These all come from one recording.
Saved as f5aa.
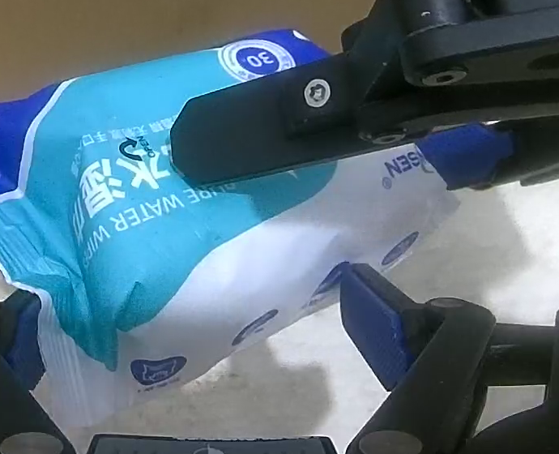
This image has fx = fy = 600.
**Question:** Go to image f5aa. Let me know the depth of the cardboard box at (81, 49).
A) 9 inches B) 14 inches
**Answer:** A

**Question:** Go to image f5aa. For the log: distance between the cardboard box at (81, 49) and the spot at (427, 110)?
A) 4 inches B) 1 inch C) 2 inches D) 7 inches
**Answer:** D

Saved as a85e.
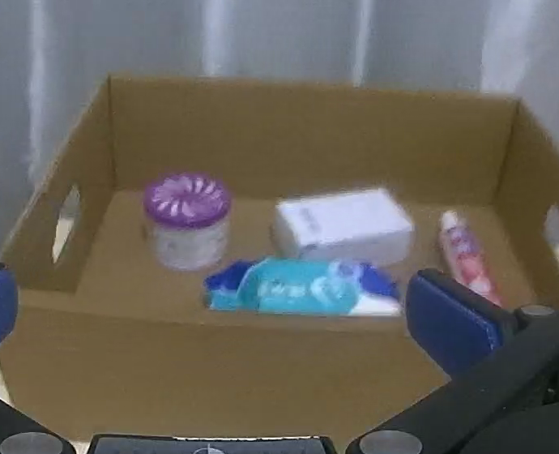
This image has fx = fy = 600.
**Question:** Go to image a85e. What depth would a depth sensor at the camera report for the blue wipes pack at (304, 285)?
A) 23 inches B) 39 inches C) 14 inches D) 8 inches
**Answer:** C

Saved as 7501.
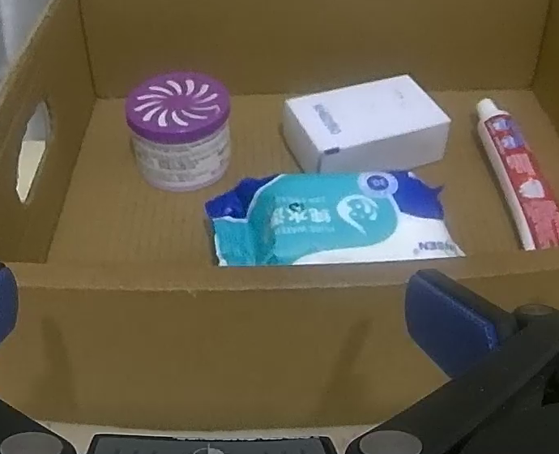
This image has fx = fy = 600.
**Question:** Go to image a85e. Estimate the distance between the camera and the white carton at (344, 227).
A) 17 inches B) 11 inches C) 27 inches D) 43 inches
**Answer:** A

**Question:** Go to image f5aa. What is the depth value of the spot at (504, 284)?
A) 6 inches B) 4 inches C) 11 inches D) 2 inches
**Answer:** C

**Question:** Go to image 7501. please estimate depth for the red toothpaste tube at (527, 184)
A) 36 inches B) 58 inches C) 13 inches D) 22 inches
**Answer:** C

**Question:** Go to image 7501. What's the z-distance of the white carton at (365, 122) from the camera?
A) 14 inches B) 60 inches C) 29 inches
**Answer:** A

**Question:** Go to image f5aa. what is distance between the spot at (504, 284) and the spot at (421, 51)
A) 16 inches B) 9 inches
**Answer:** B

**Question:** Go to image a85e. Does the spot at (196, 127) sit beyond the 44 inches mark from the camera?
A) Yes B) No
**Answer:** B

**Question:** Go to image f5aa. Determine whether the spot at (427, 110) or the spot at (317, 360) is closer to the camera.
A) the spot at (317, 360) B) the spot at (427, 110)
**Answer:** B

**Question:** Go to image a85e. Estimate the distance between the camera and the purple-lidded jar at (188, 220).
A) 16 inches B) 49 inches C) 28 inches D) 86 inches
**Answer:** A

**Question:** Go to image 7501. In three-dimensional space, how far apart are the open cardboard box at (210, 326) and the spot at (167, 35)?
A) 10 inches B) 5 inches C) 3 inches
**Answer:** A

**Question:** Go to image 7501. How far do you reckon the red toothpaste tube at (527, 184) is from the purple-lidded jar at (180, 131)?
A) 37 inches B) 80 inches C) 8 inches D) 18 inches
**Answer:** C

